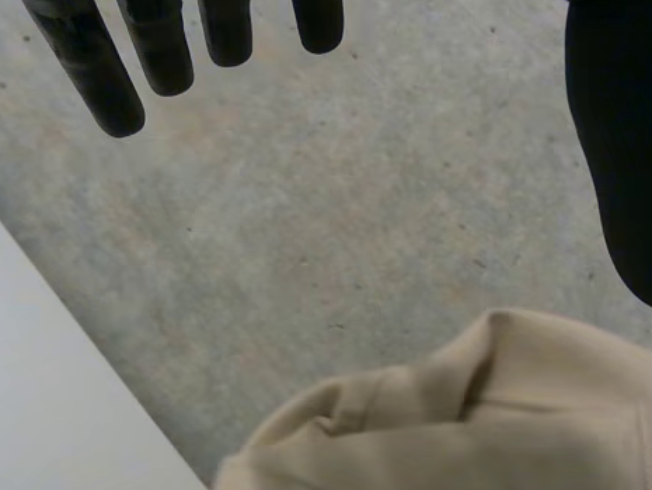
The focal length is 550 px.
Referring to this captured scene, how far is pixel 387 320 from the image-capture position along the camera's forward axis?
461mm

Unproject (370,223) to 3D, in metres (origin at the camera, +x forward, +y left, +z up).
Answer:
(0.466, -0.038, 0.018)

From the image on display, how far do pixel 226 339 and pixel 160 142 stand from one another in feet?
0.574

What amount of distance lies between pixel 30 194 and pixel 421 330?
13.71 inches

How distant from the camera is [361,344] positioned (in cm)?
45.9

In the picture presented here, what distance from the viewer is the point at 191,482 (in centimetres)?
42.5

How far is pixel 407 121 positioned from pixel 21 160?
32.9cm

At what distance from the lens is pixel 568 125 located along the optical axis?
0.475 meters

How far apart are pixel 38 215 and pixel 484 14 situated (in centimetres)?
41.9

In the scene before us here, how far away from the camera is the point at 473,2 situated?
0.480 metres

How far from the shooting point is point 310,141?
1.539 ft

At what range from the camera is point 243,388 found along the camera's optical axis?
0.456m

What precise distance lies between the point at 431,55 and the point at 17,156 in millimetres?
363

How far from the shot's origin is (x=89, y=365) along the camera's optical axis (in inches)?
16.75

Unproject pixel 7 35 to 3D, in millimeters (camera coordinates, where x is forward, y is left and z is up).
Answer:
(470, 272, 179)

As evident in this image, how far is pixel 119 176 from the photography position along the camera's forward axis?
0.465m

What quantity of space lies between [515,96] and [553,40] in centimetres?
6.2

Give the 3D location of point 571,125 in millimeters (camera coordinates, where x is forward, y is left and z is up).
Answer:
(475, -213, 104)
